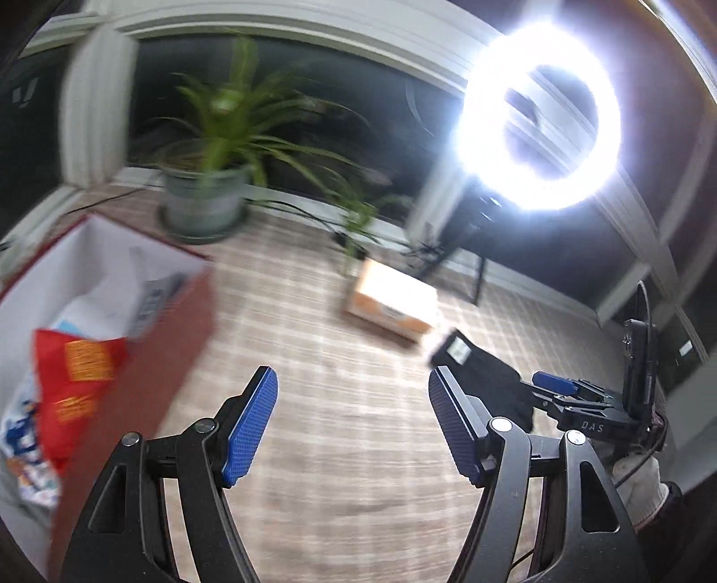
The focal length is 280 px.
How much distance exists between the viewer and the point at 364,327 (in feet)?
1.136

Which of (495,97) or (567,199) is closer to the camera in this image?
(495,97)

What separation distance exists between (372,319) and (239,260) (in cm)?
19.7

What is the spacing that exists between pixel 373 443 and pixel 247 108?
16.15 inches

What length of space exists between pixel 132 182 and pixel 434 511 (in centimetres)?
72.3

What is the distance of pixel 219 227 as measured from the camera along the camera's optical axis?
13.30 inches

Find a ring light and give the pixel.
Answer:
(542,121)

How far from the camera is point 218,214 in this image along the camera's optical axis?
0.321 metres

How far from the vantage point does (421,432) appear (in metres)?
0.264

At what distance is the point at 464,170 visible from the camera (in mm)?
406

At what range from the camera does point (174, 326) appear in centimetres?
15.8

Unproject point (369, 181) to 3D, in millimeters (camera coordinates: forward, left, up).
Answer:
(464, -31, 212)

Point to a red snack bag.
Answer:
(76, 381)

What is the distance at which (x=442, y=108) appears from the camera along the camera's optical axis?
36.3 centimetres

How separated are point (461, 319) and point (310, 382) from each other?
27.4 centimetres

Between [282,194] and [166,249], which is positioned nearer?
[166,249]

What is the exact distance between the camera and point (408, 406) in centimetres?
28.3

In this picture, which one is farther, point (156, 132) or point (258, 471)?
point (156, 132)

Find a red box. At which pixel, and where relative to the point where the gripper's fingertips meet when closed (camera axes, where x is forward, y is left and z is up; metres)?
(135, 359), offset (-0.013, 0.124, 0.001)

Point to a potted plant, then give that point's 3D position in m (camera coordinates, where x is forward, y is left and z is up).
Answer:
[211,180], at (0.270, 0.165, 0.139)

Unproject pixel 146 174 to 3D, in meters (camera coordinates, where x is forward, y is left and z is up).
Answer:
(0.410, 0.429, 0.261)
